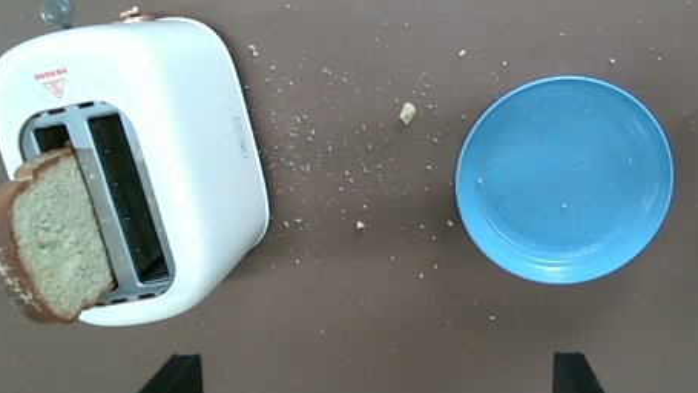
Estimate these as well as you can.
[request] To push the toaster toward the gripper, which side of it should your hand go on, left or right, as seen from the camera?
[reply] left
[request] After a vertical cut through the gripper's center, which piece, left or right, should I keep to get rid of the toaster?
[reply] right
